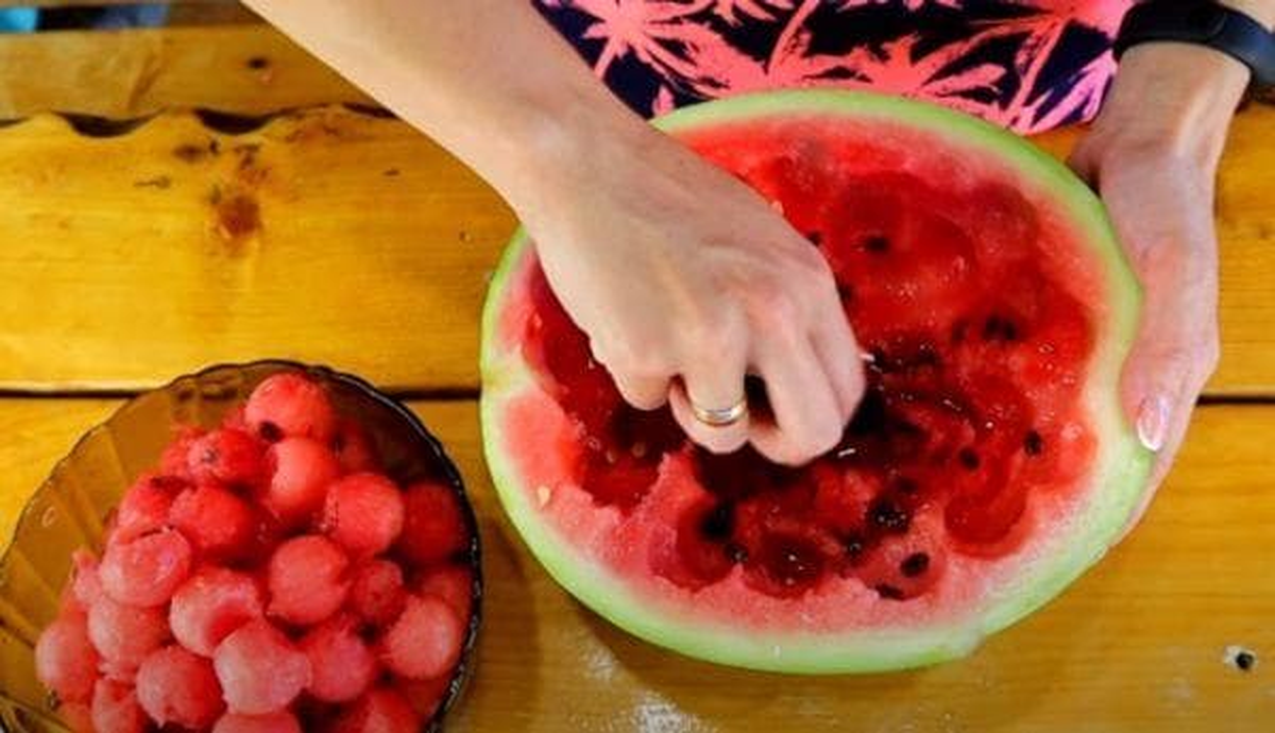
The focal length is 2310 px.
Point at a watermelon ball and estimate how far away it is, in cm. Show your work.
Position in the image: (260, 670)
Opposite edges: (228, 636), (292, 700)
Span in pixels = sqrt((292 - 228)**2 + (700 - 636)**2) = 91 px
True span ~ 3.1 cm
Distance from the camera = focal length * true span / span in pixels = 2310 * 3.1 / 91 = 78.7 cm
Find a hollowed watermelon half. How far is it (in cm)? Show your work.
Position in the image: (923, 436)
Opposite edges: (547, 564), (1120, 264)
Span in pixels = sqrt((1120 - 547)**2 + (564 - 264)**2) = 647 px
True span ~ 23.9 cm
Distance from the camera = focal length * true span / span in pixels = 2310 * 23.9 / 647 = 85.3 cm
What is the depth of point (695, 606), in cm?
83.6
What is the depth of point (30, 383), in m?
0.987
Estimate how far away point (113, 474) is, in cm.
90.5
